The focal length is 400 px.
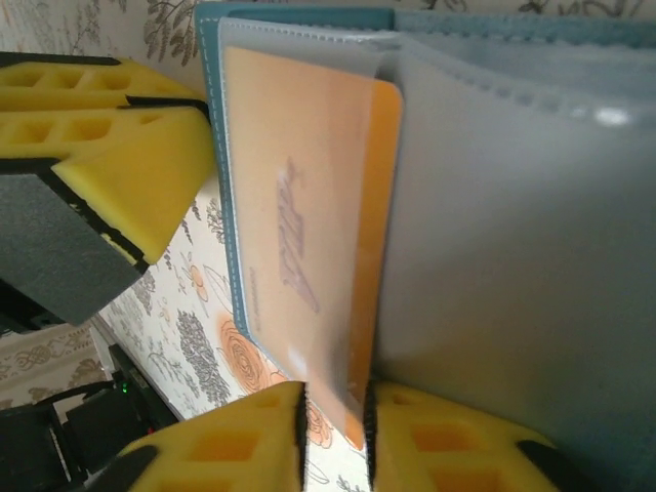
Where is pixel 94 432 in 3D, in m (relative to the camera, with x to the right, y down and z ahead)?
(-0.206, 0.162, 0.344)

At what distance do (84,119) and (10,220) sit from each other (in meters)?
0.029

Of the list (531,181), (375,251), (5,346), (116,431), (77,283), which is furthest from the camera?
(5,346)

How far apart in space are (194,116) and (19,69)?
2.10 inches

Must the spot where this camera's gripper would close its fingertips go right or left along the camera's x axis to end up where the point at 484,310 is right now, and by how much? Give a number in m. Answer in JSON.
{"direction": "right", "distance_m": 0.023}

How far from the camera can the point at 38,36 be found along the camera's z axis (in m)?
0.272

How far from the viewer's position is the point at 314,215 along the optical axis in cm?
8.5

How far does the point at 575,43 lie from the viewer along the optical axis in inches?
1.80

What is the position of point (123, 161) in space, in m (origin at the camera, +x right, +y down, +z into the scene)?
(-0.048, -0.020, 0.092)

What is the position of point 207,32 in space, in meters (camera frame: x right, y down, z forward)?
(-0.029, -0.050, 0.093)

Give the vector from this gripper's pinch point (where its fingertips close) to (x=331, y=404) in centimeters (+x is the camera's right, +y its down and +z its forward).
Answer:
(-0.1, 0.7, 1.4)

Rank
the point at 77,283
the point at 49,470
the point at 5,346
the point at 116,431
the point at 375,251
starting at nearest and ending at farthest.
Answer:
the point at 375,251
the point at 77,283
the point at 49,470
the point at 116,431
the point at 5,346

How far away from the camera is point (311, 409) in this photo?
136mm

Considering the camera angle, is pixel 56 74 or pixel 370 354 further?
pixel 56 74

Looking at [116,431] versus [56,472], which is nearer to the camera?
[56,472]

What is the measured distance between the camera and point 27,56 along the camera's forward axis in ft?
0.379

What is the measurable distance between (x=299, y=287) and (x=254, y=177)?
29 millimetres

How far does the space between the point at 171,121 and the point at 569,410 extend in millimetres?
104

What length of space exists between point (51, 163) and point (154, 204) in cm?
2.4

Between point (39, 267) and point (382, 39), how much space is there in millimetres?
98

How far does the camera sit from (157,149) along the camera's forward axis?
9.9cm

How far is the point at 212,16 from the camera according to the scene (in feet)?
0.297

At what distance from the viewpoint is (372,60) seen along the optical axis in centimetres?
6.2

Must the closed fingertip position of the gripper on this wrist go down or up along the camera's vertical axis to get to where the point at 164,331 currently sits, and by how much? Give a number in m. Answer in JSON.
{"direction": "down", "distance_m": 0.021}

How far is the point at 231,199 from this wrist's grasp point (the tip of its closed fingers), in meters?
0.061

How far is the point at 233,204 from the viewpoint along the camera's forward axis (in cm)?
11.4

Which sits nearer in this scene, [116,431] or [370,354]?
[370,354]
